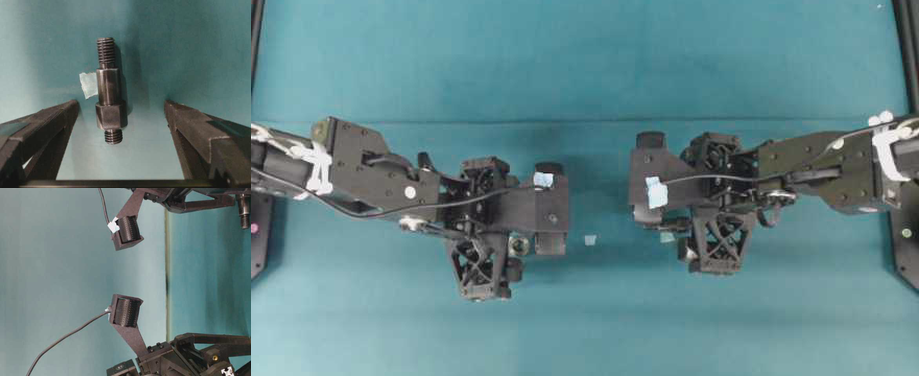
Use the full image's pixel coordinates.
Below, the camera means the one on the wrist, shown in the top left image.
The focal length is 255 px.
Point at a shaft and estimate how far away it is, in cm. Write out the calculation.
Pixel: (109, 87)
Opposite edges: (105, 38), (113, 143)
Size in pixels = sqrt((113 - 105)**2 + (143 - 38)**2) = 105 px
Actual size ~ 6.5 cm
Distance from the camera = focal length * actual size / size in pixels = 255 * 6.5 / 105 = 15.8 cm
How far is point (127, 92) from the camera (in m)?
0.16
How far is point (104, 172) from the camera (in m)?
0.18
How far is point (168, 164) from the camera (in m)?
0.18
